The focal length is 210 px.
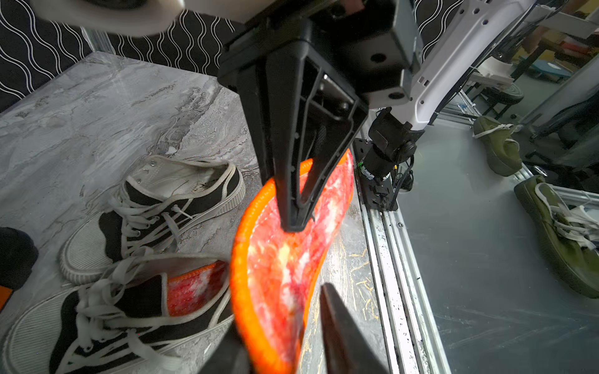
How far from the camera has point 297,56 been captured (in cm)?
8.3

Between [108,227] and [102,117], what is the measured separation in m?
0.28

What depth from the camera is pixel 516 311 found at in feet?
1.18

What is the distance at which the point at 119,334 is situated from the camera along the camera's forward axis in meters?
0.20

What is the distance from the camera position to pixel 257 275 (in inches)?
3.01

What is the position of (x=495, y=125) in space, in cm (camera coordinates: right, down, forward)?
(61.8, -14.6, 64.0)

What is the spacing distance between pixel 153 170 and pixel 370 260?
374 mm

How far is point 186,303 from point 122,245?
0.10 metres

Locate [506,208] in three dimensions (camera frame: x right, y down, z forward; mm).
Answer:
(521, 74, 512)

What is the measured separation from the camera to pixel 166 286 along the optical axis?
0.758 ft

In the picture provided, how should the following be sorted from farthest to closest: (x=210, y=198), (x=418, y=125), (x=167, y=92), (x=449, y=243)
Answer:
(x=167, y=92) > (x=449, y=243) > (x=418, y=125) > (x=210, y=198)

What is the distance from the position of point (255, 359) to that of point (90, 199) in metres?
0.41

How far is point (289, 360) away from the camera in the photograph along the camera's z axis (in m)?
0.07

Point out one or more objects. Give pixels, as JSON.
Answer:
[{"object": "empty sneaker", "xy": [181, 194]}]

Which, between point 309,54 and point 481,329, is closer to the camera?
point 309,54

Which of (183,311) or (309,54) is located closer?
(309,54)

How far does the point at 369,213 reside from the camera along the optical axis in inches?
16.92

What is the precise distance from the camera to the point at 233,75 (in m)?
0.11
